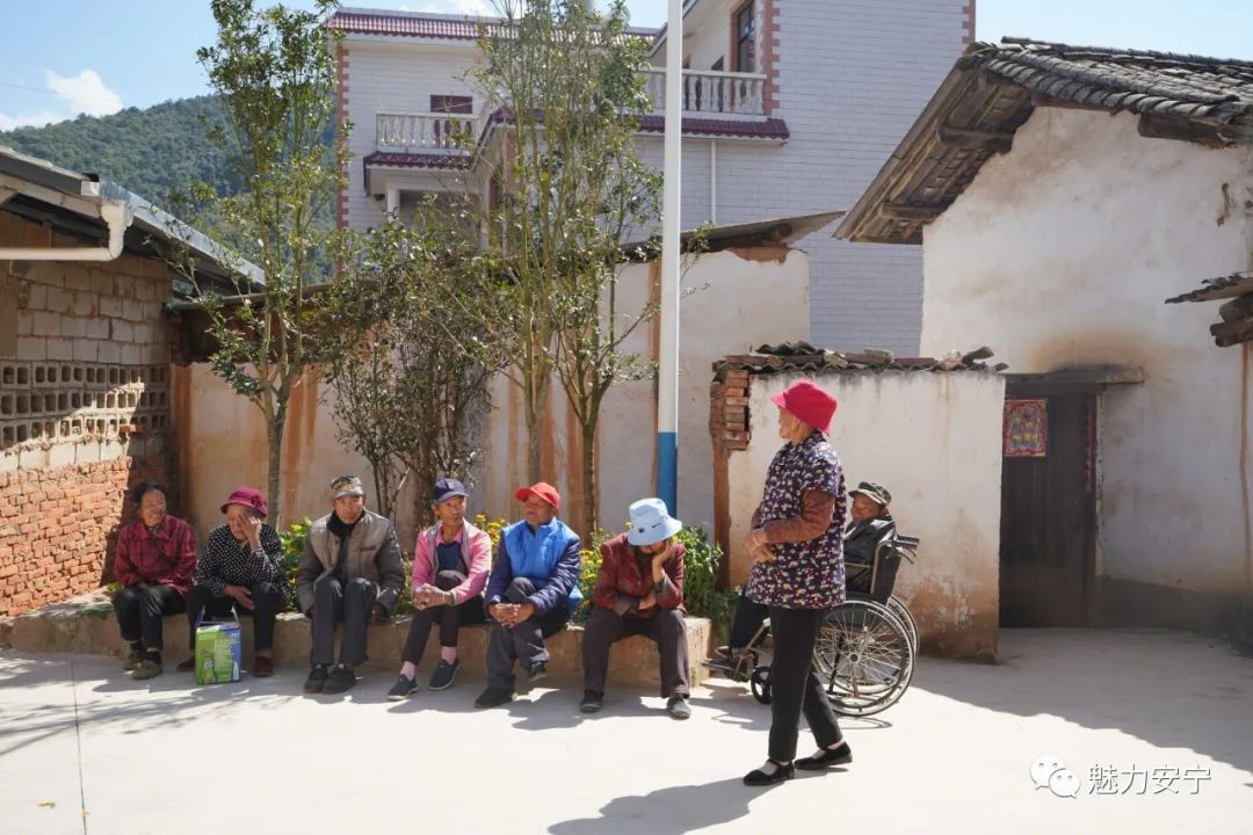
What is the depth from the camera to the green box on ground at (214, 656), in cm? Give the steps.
Opposite edges: (217, 621), (217, 684)
True size across the line of sight ≈ 36.4 cm
Size in pixels = 684 - 621 = 63 px
Focal length ≈ 1180 px
Depth = focal length × true size / size in pixels = 1180 × 36.4 / 63 = 681.8 cm
